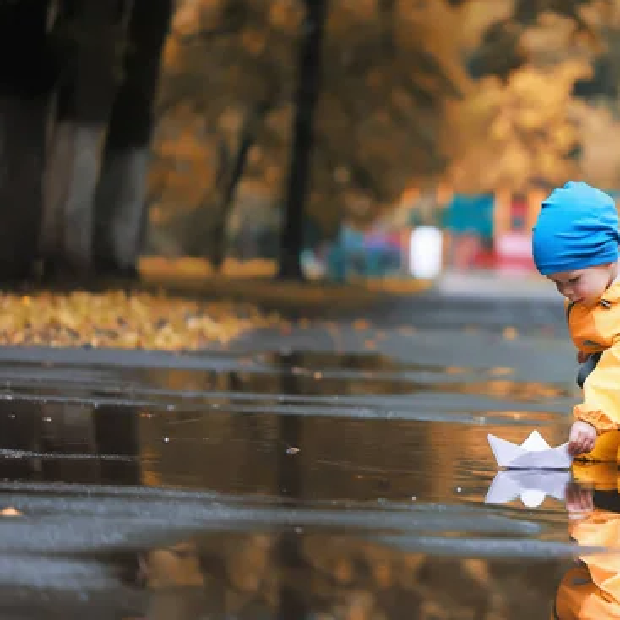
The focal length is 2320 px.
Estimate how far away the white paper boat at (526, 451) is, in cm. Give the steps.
Endpoints: (491, 450), (568, 450)
Actual size ≈ 33.8 cm
Size in pixels = 568 − 491 = 77 px
Distance = focal length × actual size / size in pixels = 2320 × 33.8 / 77 = 1018.4 cm
